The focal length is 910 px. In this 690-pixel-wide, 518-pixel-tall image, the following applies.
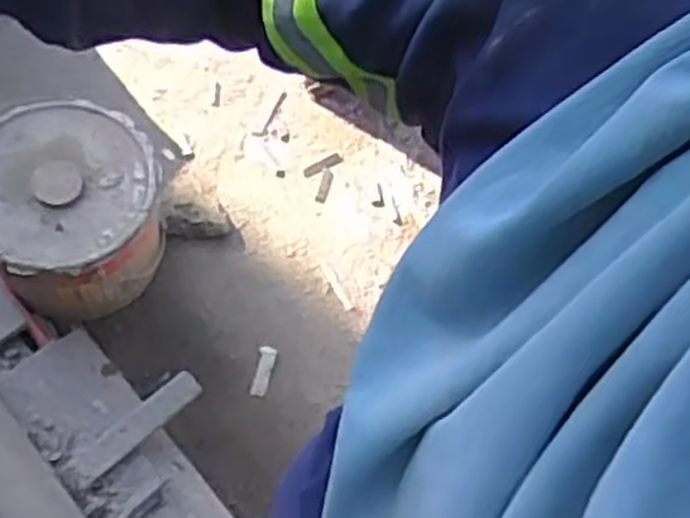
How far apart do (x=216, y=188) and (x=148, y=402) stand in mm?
432

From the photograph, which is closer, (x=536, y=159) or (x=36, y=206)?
(x=536, y=159)

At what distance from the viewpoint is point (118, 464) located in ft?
4.588

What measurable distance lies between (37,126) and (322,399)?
627mm

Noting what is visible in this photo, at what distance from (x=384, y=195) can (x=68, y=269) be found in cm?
59.5

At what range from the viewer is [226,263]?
1.595 metres

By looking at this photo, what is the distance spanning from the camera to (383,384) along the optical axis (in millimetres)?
289

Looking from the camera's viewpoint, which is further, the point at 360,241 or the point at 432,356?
the point at 360,241

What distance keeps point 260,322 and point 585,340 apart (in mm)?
1374

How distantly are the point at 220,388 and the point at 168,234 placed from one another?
283 mm

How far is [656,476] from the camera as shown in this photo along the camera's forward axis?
0.186 metres

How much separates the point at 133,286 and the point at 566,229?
1.348 m

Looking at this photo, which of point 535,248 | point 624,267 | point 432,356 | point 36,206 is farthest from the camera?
point 36,206

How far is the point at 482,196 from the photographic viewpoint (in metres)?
0.255

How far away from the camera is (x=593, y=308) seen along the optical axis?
20.9 centimetres

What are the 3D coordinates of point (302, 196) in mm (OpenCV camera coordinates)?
(-78, -115, 1677)

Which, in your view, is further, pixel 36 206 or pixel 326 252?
pixel 326 252

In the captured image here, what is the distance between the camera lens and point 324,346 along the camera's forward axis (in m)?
1.566

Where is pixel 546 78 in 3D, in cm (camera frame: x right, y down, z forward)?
(5.6, -5.0, 25.2)

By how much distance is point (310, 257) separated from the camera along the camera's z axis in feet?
5.347

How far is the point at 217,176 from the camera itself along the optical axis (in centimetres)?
168.0

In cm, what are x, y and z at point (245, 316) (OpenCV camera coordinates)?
(-17.1, 9.9, 157.0)

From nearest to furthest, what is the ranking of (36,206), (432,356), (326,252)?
1. (432,356)
2. (36,206)
3. (326,252)
